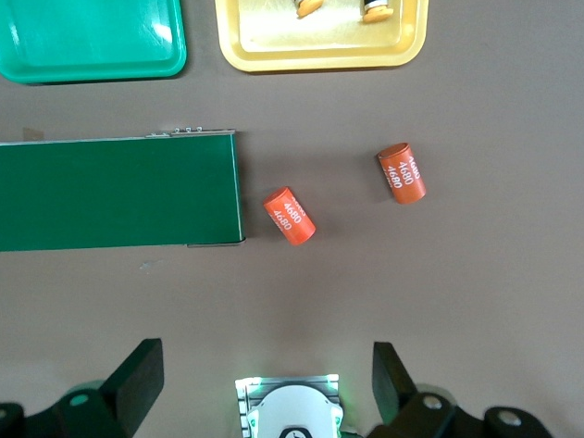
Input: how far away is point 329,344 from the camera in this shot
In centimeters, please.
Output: ~66.1cm.
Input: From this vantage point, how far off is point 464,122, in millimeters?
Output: ~521mm.
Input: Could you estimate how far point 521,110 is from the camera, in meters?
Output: ~0.515m.
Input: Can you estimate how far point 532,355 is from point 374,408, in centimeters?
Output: ~32.1cm.
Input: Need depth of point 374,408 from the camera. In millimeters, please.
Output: ~719mm.
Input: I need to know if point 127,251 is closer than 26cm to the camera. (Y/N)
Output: N.
